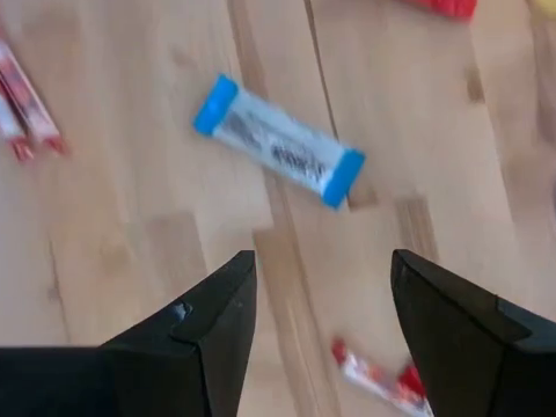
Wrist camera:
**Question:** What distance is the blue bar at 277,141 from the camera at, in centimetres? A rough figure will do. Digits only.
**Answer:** 20

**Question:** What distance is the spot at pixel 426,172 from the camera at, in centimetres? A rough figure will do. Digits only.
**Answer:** 21

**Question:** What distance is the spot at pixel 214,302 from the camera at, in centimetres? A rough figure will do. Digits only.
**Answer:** 7

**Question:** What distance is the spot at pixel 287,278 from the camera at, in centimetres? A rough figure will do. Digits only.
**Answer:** 21

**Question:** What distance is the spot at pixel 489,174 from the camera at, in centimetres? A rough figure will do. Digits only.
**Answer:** 20

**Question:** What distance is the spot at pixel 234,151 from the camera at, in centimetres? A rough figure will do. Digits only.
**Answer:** 22

